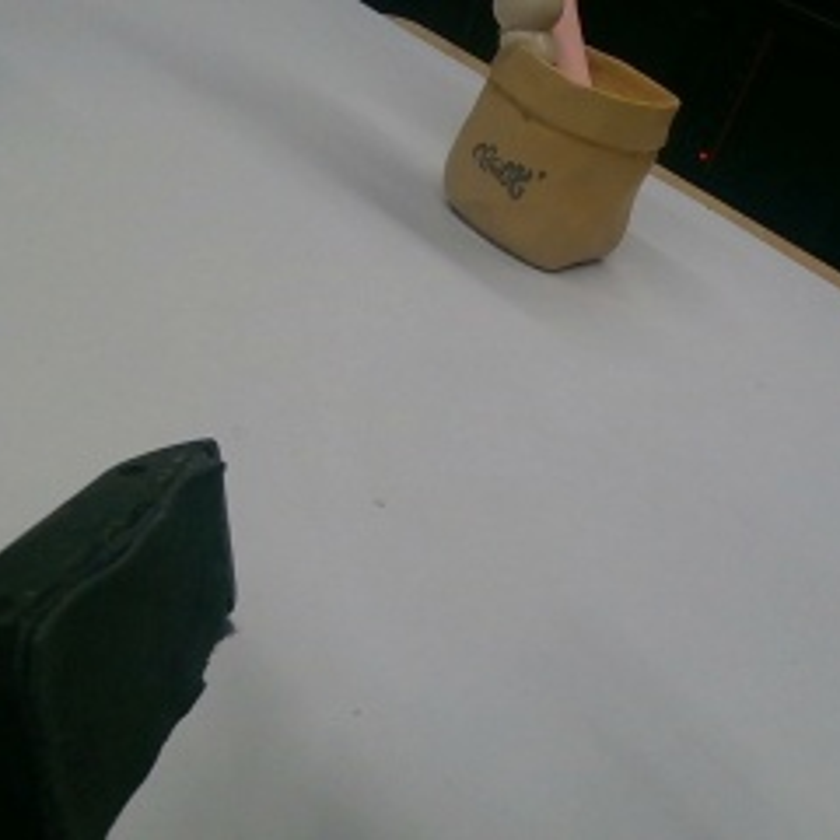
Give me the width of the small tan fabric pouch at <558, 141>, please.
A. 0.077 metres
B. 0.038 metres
A.
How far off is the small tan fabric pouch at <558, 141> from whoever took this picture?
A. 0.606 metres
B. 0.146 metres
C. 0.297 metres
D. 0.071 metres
C.
